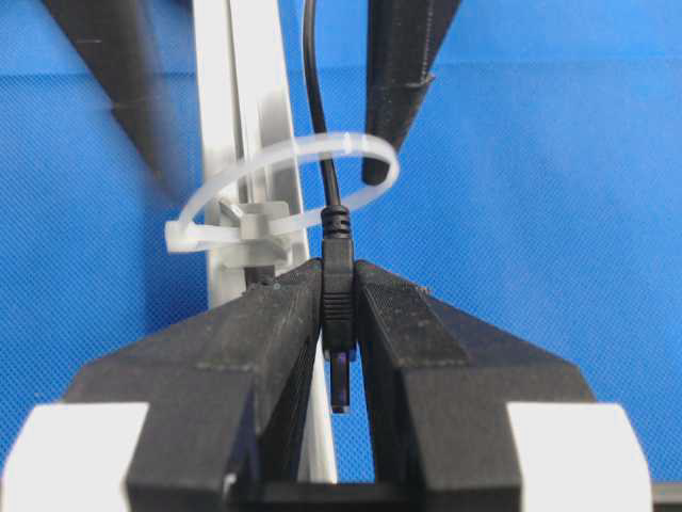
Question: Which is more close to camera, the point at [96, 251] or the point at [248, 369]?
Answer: That would be the point at [248, 369].

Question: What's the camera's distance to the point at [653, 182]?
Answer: It's 244 millimeters away.

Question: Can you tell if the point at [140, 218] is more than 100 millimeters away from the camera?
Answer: yep

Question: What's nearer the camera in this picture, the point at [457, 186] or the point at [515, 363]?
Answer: The closer one is the point at [515, 363].

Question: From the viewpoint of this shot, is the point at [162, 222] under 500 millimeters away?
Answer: yep

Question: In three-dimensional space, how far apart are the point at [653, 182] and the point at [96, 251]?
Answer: Approximately 195 millimeters.

